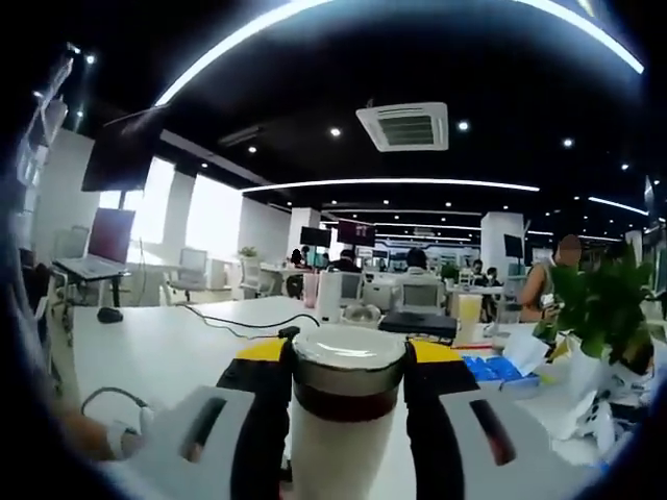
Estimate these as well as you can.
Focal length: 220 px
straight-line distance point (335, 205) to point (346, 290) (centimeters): 411
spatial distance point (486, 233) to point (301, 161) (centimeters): 490
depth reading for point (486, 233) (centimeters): 499
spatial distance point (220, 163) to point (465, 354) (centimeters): 500
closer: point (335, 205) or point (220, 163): point (220, 163)
